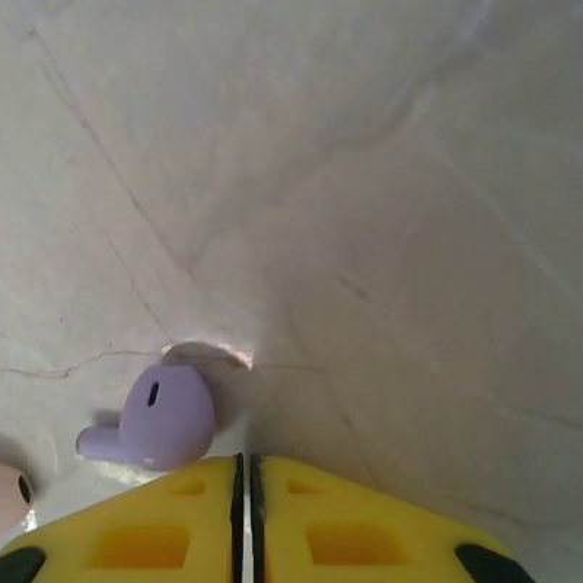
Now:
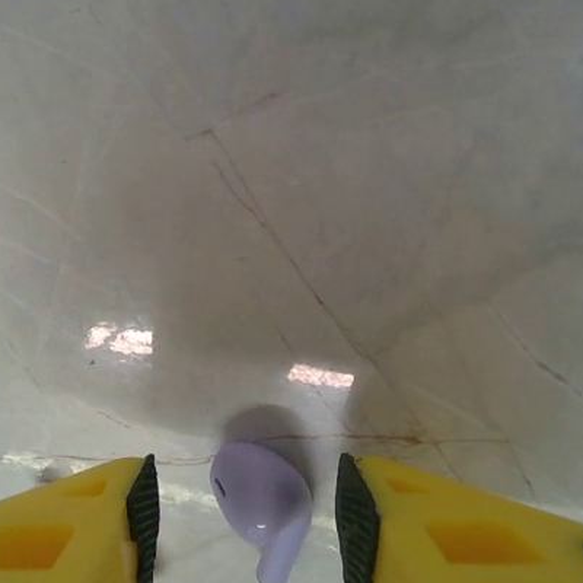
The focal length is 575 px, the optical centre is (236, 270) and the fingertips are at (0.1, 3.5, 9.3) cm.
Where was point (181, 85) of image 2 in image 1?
out of view
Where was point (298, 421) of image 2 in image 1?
[132, 336]
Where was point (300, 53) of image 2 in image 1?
out of view
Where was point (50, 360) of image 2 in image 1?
out of view
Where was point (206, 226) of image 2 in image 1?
[40, 128]
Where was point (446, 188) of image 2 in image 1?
[229, 78]
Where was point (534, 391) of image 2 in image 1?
[338, 310]
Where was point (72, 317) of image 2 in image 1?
out of view
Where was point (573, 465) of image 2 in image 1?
[389, 404]
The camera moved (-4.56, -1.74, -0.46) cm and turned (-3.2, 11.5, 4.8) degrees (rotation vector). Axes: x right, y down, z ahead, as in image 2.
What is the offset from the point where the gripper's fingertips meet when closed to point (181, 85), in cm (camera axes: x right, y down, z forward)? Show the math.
In image 1: out of view, so can't triangulate
Depth: about 7.8 cm
Right of the camera = (x - centre x) * depth / focal length = (181 - 236) * 7.8 / 575 = -0.7 cm
Down from the camera = (y - centre y) * depth / focal length = (85 - 270) * 7.8 / 575 = -2.5 cm
Offset = (right, down, depth) - fingertips = (-0.7, -2.5, 7.8) - (0.1, 3.5, 9.3) = (-0.8, -6.0, -1.5) cm
Between the fingers? no
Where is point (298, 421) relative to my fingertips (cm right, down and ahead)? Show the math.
In image 1: (132, 336)
Lens distortion: small
Without the rotation = (132, 336) rotated by (3.2, -11.5, -4.8) degrees = (13, 320)
Parallax in x = 13 - 298 = -285 px
Pixels from centre = 13 - 236 = -223 px
Depth = (focal length * move right - pixels from centre * move ahead) / parallax = (575 * (-4.56) - (-223) * (-0.46)) / (-285) = (-2622 - 102.58) / (-285) = -2724.58 / (-285) = 9.6 cm
Right of the camera = (x - centre x) * depth / focal length = (298 - 236) * 9.6 / 575 = 1.0 cm
Down from the camera = (y - centre y) * depth / focal length = (421 - 270) * 9.6 / 575 = 2.5 cm
Offset = (right, down, depth) - fingertips = (1.0, 2.5, 9.6) - (0.1, 3.5, 9.3) = (0.9, -1.0, 0.3) cm
Between the fingers? maybe
